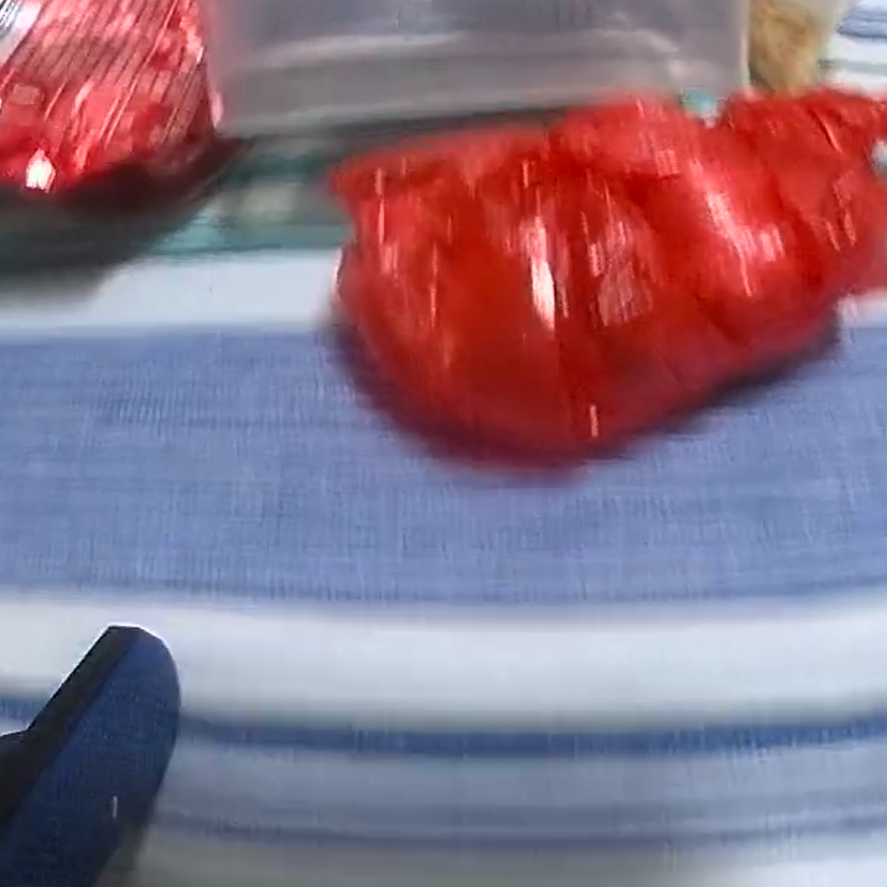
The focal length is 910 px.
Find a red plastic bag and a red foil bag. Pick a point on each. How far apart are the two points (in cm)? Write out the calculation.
Red plastic bag: pixel (546, 293), depth ≈ 11.0 cm
Red foil bag: pixel (32, 28), depth ≈ 12.7 cm
Difference across the image ≈ 10.1 cm
Depth difference = 12.7 - 11.0 = 1.7 cm
Total distance = √(difference across the image² + depth difference²) = √(10.1² + 1.7²) = 10.2 cm
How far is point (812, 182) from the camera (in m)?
0.12
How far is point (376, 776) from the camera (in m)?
0.11
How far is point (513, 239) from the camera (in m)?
0.11
